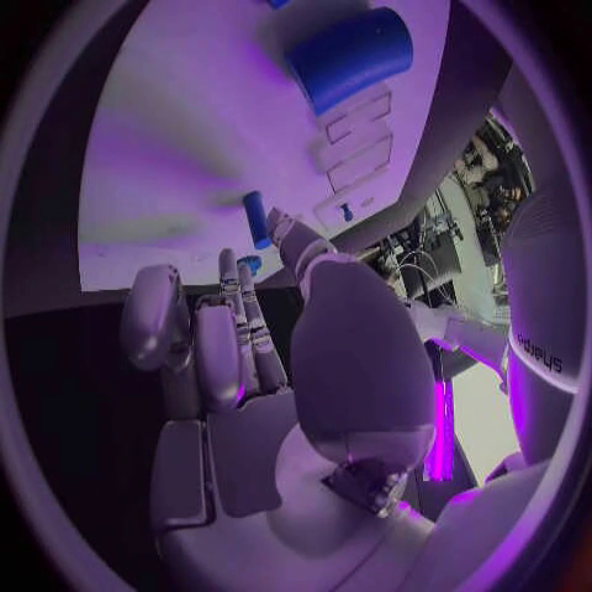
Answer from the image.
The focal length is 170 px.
What distance separates the peg at [255, 221] from the camera (inches)? Roughly is fine.
5 inches
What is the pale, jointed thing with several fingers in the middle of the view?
It is a robotic hand.
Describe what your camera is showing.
A robotic hand with several fingers reaches toward a pale tabletop holding blue objects, under purple lighting, with cluttered equipment in the background.
Need depth of the surface at [206, 269] from the camera. In inches, please. Roughly is fine.
9 inches
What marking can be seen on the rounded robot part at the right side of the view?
Dark lettering, seemingly 'sharpa'
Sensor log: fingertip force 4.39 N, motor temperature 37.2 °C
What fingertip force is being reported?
The fingertip force is 4.39 N.
